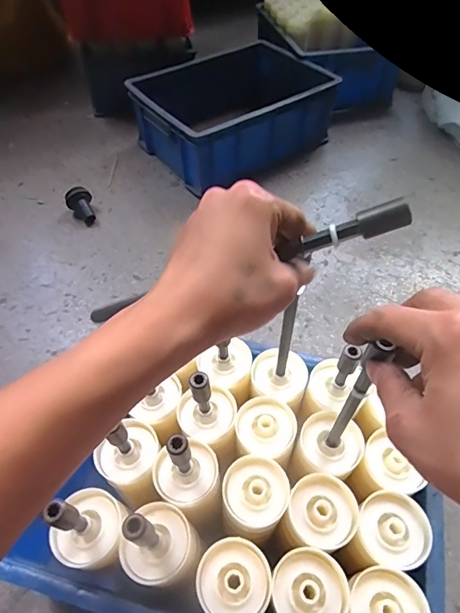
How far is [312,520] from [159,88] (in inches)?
39.06

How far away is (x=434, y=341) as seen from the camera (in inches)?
7.51

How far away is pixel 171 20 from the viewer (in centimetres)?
103.2

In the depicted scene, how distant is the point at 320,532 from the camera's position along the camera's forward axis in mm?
359

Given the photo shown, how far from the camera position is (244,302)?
22.3 cm

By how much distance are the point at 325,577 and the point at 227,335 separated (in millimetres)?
244

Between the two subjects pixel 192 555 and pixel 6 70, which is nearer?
pixel 192 555

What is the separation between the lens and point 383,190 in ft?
3.01

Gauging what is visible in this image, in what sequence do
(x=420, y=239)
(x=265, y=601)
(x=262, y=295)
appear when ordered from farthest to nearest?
(x=420, y=239) > (x=265, y=601) > (x=262, y=295)

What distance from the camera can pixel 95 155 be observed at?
103.8 centimetres

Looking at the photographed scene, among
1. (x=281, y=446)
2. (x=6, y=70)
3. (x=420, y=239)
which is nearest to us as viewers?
(x=281, y=446)

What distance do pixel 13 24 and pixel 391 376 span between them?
1357 mm

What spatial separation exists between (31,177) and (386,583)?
1.02 meters

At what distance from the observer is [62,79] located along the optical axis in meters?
1.18

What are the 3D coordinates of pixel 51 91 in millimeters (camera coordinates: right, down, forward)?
(-505, -608, 1180)

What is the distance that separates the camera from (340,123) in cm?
110.3

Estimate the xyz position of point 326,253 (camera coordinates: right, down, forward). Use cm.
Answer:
(18.4, -10.1, 80.0)

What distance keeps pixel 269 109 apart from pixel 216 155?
155 mm

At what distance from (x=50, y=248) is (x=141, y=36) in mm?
670

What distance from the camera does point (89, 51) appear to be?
1.04 meters

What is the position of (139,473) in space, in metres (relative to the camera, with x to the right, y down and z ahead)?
(-0.084, 0.156, 0.390)

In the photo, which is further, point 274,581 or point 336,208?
point 336,208
